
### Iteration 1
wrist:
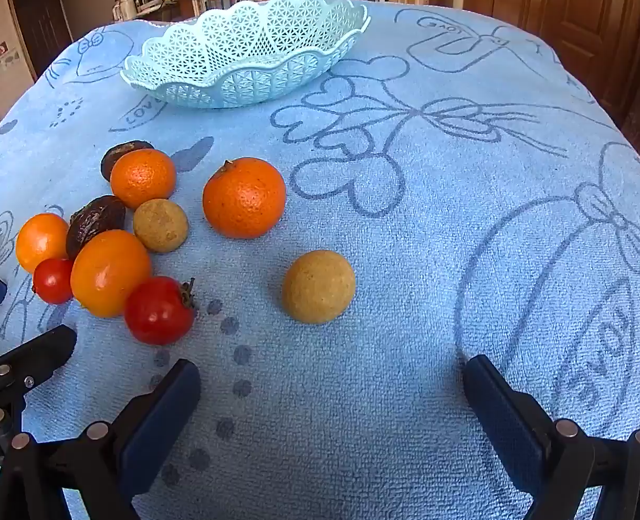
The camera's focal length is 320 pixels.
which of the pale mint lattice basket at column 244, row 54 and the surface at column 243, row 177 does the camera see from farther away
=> The pale mint lattice basket at column 244, row 54.

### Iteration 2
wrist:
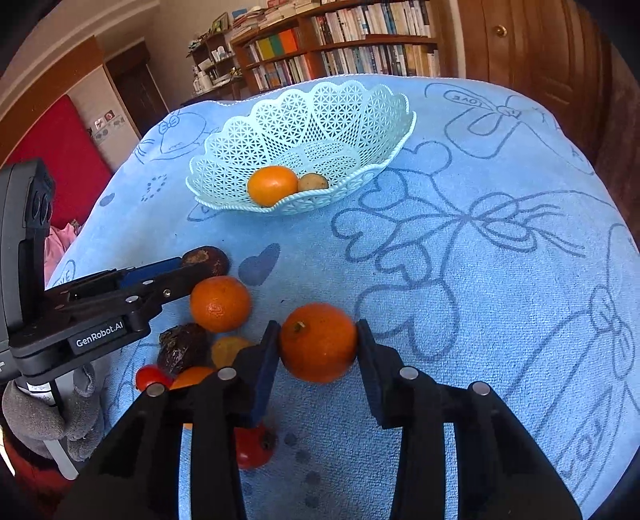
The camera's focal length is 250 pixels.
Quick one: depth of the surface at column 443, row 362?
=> 11 centimeters.
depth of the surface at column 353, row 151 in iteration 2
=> 24 centimeters.

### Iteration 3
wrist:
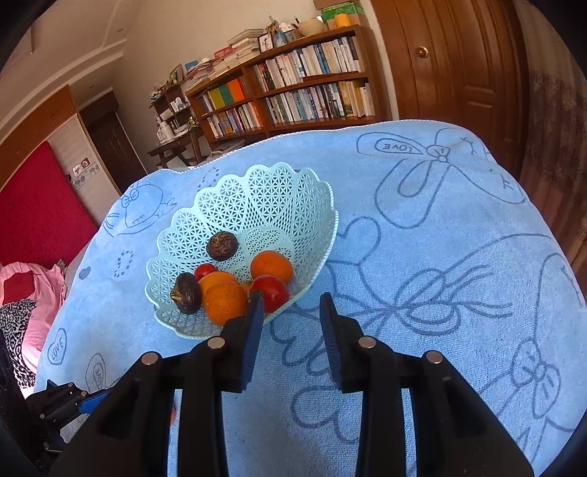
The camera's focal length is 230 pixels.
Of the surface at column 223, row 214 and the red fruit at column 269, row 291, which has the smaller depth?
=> The red fruit at column 269, row 291.
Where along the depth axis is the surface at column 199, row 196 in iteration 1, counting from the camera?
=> 17 centimeters.

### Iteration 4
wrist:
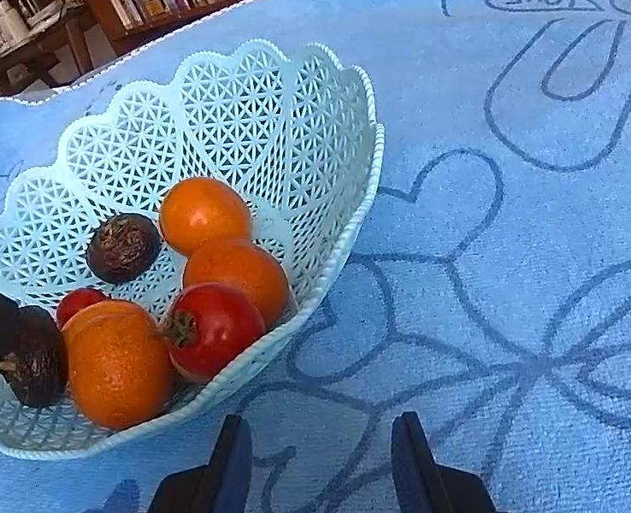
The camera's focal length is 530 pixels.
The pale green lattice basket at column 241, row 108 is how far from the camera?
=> 27 centimeters.
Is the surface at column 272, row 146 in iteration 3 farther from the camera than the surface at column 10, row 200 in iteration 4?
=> Yep.
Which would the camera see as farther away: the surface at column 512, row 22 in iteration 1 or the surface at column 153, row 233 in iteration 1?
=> The surface at column 512, row 22 in iteration 1.
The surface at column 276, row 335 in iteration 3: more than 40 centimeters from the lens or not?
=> Nope.
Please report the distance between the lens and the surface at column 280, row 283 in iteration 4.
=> 19 centimeters.
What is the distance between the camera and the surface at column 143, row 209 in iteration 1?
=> 14 centimeters.
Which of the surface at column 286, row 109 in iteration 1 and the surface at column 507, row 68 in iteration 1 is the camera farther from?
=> The surface at column 507, row 68 in iteration 1.
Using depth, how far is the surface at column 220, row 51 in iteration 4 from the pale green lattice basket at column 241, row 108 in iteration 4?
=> 18 centimeters.
